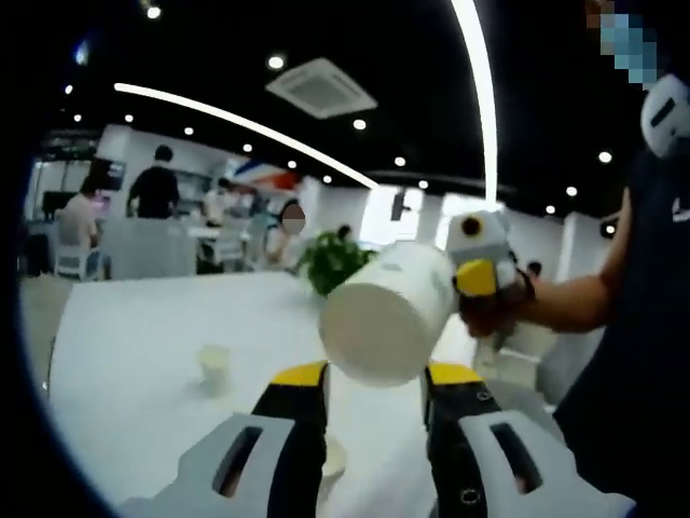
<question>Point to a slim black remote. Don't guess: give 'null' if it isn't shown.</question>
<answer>null</answer>
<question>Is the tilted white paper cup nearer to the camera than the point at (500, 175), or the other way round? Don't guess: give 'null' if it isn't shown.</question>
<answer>the tilted white paper cup</answer>
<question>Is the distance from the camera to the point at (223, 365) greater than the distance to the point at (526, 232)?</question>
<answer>no</answer>
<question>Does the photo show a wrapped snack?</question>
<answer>no</answer>
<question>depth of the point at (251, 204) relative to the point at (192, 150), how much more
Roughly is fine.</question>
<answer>approximately 5 feet</answer>
